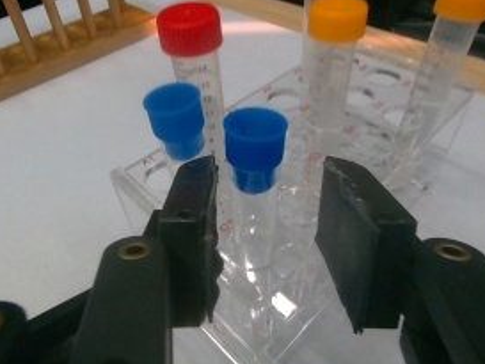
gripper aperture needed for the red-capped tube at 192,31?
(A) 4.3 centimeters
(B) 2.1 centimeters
(B)

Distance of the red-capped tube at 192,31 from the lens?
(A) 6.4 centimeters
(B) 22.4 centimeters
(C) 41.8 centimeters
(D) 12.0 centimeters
(D)

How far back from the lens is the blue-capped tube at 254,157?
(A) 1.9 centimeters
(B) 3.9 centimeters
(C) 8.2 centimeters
(C)

